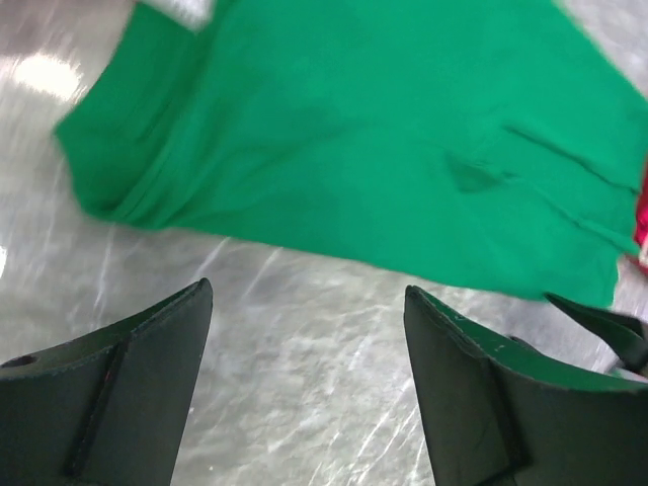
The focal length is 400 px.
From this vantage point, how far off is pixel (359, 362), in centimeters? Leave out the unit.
28.5

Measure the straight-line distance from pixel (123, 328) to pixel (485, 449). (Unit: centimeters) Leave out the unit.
8.5

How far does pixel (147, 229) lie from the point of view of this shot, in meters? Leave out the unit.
0.183

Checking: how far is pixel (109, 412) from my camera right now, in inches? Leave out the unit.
3.1

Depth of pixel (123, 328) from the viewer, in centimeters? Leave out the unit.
9.7

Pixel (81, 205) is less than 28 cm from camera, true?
yes

